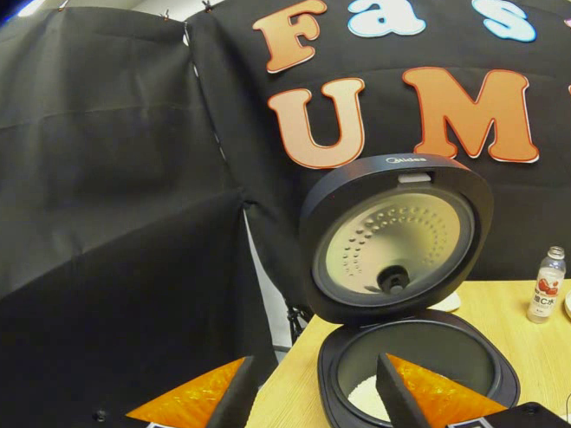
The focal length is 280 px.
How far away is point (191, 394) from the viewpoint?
0.090 m

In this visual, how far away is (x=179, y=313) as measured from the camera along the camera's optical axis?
75.6 centimetres

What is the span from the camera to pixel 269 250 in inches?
45.82

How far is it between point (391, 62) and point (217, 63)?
0.685 meters

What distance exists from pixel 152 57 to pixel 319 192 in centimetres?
98.0

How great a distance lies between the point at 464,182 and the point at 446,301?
50.4 centimetres

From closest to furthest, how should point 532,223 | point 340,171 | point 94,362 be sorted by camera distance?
point 340,171 → point 94,362 → point 532,223

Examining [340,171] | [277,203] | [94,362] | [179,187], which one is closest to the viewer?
[340,171]

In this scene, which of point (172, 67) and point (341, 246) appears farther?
point (172, 67)

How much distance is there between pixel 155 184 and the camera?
2.404ft

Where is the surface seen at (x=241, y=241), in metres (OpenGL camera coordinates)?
(-0.176, -0.120, -1.080)

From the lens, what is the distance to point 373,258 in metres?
0.314

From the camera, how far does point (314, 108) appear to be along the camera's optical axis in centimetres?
81.8

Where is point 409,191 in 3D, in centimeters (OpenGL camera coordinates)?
(11.3, 2.5, -23.6)

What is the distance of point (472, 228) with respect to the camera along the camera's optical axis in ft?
0.870

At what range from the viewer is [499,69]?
0.466 meters

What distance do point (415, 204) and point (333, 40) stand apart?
764 millimetres

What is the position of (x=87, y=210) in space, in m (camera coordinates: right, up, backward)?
(-0.457, 0.024, -0.523)

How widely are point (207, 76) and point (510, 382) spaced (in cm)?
129.9

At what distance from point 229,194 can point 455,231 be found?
846 mm

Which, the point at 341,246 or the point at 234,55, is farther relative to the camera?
the point at 234,55

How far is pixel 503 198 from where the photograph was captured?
22.48 inches
